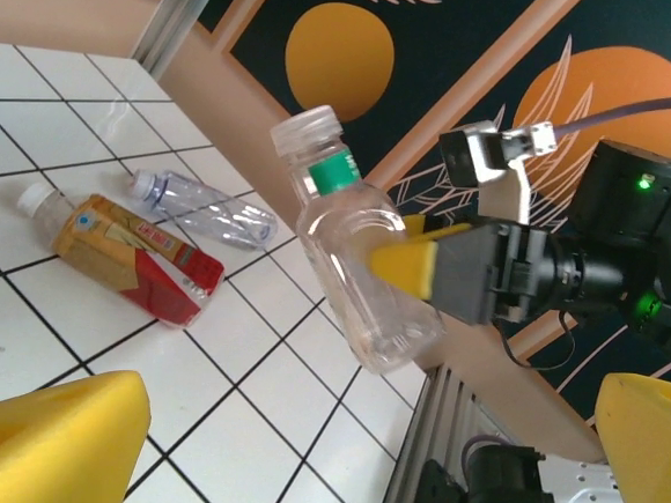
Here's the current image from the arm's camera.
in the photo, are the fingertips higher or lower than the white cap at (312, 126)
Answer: lower
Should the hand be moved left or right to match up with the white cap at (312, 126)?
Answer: left
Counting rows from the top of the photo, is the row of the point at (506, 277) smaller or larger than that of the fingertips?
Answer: smaller
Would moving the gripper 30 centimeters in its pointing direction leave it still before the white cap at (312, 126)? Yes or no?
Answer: no
